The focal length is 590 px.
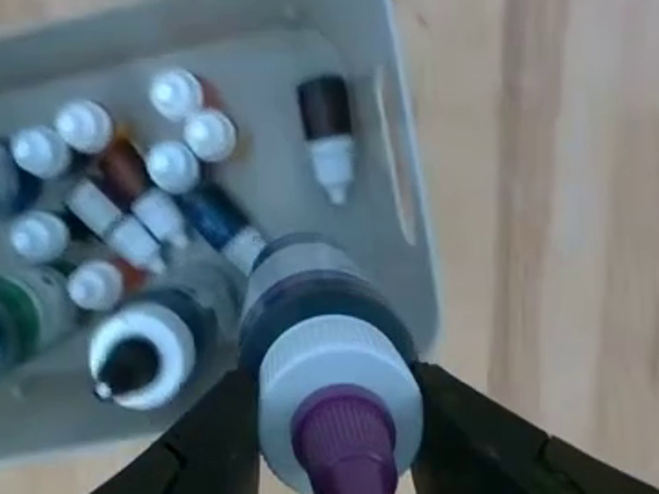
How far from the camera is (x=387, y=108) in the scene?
24.1 cm

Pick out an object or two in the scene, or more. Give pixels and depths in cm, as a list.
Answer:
- purple-tipped bottle (326,383): 9.0 cm

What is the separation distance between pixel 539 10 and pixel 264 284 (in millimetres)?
180

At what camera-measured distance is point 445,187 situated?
24.9 centimetres

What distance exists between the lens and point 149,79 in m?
0.240

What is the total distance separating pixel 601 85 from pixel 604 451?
15.3cm

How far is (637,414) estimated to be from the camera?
0.262m

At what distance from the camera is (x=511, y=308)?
256 millimetres

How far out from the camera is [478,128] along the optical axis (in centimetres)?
24.7

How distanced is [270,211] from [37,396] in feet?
0.386

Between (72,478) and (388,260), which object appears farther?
(72,478)

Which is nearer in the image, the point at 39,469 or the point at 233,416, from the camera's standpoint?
the point at 233,416

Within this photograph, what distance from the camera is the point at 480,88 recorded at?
0.803 ft

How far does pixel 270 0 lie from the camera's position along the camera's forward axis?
239mm

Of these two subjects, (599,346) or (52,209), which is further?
(599,346)

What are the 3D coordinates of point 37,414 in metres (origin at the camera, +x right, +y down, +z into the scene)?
(-0.107, 0.061, 0.204)

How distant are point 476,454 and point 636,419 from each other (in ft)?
0.737

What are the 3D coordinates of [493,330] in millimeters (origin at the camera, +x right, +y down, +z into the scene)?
(68, 35, 256)
